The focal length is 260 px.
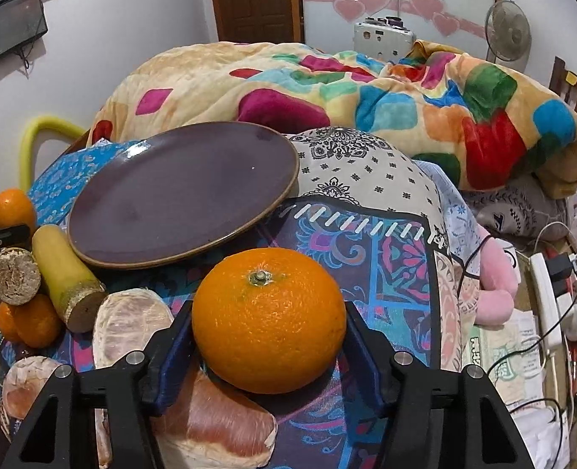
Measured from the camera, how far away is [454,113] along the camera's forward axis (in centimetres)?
38.3

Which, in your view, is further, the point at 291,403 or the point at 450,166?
the point at 450,166

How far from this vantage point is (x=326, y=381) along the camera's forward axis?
0.104m

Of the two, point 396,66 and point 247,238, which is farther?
point 396,66

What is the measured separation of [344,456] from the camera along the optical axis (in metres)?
0.079

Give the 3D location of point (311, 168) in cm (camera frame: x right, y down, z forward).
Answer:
(2.0, -5.5, 21.4)

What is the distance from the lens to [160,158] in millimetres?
233

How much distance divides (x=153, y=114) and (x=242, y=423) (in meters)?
0.580

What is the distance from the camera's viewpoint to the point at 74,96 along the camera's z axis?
0.904 m

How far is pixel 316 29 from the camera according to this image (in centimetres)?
146.2

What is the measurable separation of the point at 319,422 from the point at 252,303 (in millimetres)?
64

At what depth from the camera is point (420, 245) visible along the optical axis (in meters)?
0.152

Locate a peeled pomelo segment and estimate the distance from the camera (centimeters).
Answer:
[219,432], 7.9 centimeters

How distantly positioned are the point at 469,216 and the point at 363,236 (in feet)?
0.883

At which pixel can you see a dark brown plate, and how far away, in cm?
(181, 200), 18.8 cm

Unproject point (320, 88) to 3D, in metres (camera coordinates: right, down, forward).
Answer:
(0.070, -0.294, 0.468)

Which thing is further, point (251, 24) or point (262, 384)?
point (251, 24)

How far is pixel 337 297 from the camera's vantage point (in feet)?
0.312

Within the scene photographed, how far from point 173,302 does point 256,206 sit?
0.075m
